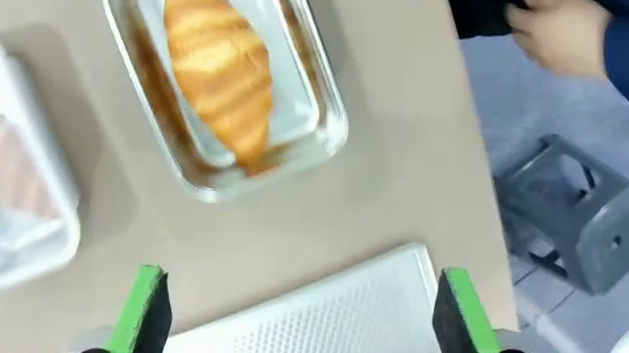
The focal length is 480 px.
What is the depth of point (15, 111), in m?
0.294
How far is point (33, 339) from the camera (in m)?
0.400
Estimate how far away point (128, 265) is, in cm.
39.6
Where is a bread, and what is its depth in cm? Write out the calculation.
Location: (219, 55)
Endpoints: (183, 95), (257, 37)
Span in the image = sqrt((257 - 183)^2 + (95 - 37)^2) = 94 px
Real span ≈ 6.6 cm
Distance from the camera = focal length * real span / span in the image = 480 * 6.6 / 94 = 33.7 cm
